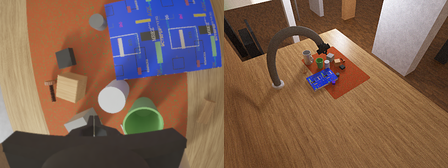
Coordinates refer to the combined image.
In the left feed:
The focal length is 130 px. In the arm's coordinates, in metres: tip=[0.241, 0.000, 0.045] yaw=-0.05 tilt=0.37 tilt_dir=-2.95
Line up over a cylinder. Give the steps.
Cylinder: at (114, 96)
Going straight down, the gripper lands at: (110, 99)
Gap right in the picture ≈ 0.006 m
Gap up in the picture ≈ 0.006 m
Picture right, in the arm's axes = (cos(yaw), sin(yaw)) = (cos(-0.05), sin(-0.05)) = (0.999, -0.050)
Picture up, in the arm's axes = (-sin(yaw), cos(yaw)) = (0.050, 0.999)
Move = gap right * picture right + gap up * picture up = 0.006 * (0.999, -0.050) + 0.006 * (0.050, 0.999) = (0.006, 0.006) m
New position = tip + move = (0.241, 0.000) + (0.006, 0.006) = (0.247, 0.006) m
Distance to move = sqrt(0.006^2 + 0.006^2) = 0.008 m
Already lined up (within 0.02 m)? 0.008 < 0.02, so yes
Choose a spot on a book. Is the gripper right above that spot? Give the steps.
Book: at (163, 35)
Going straight down, the gripper lands at: (110, 99)
Gap right in the picture ≈ 0.087 m
Gap up in the picture ≈ 0.106 m
Picture right, in the arm's axes = (cos(yaw), sin(yaw)) = (cos(-0.05), sin(-0.05)) = (0.999, -0.050)
Picture up, in the arm's axes = (-sin(yaw), cos(yaw)) = (0.050, 0.999)
Move = gap right * picture right + gap up * picture up = 0.087 * (0.999, -0.050) + 0.106 * (0.050, 0.999) = (0.092, 0.102) m
New position = tip + move = (0.241, 0.000) + (0.092, 0.102) = (0.333, 0.102) m
Distance to move = sqrt(0.092^2 + 0.102^2) = 0.137 m
Lined up (within 0.02 m)? 0.137 >= 0.02, so no
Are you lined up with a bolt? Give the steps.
Bolt: at (51, 88)
Going straight down, the gripper lands at: (110, 99)
Gap right in the picture ≈ -0.157 m
Gap up in the picture ≈ -0.009 m, ignoring height (the point only appears above the landing spot because of the viewpoint)
Picture right, in the arm's axes = (cos(yaw), sin(yaw)) = (cos(-0.05), sin(-0.05)) = (0.999, -0.050)
Picture up, in the arm's axes = (-sin(yaw), cos(yaw)) = (0.050, 0.999)
Move = gap right * picture right + gap up * picture up = -0.157 * (0.999, -0.050) + (-0.009) * (0.050, 0.999) = (-0.157, -0.001) m
New position = tip + move = (0.241, 0.000) + (-0.157, -0.001) = (0.084, -0.001) m
Distance to move = sqrt((-0.157)^2 + (-0.001)^2) = 0.157 m
Lined up (within 0.02 m)? 0.157 >= 0.02, so no
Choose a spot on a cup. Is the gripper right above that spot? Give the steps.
Cup: at (142, 117)
Going straight down, the gripper lands at: (110, 99)
Gap right in the picture ≈ 0.056 m
Gap up in the picture ≈ -0.057 m
Picture right, in the arm's axes = (cos(yaw), sin(yaw)) = (cos(-0.05), sin(-0.05)) = (0.999, -0.050)
Picture up, in the arm's axes = (-sin(yaw), cos(yaw)) = (0.050, 0.999)
Move = gap right * picture right + gap up * picture up = 0.056 * (0.999, -0.050) + (-0.057) * (0.050, 0.999) = (0.053, -0.060) m
New position = tip + move = (0.241, 0.000) + (0.053, -0.060) = (0.294, -0.060) m
Distance to move = sqrt(0.053^2 + (-0.060)^2) = 0.080 m
Lined up (within 0.02 m)? 0.080 >= 0.02, so no
